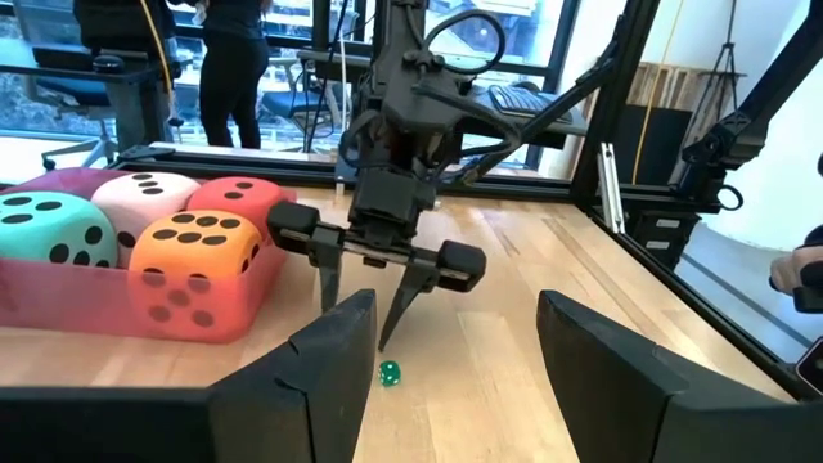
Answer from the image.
In this image, the small green die located at 390,368 sits on the gripper's left.
From the wrist cam's viewpoint, getting the tool on the small green die located at 390,368 means going down.
